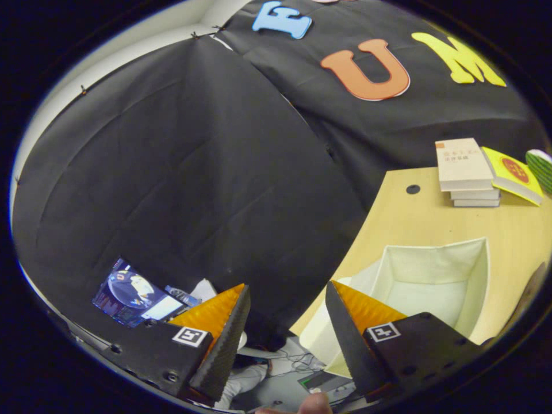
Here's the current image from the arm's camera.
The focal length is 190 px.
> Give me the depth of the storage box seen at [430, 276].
It's 263 mm away.
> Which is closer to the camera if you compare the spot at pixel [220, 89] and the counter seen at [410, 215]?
The counter seen at [410, 215] is nearer the lens.
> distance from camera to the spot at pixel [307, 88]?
The depth is 669 mm.
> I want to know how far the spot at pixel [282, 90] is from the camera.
That's 742 mm.
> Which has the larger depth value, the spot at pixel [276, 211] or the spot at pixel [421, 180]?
The spot at pixel [276, 211] is the farther one.
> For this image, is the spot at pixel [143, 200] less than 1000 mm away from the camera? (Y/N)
Y
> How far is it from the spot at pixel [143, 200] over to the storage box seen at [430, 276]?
It comes to 1014 mm.
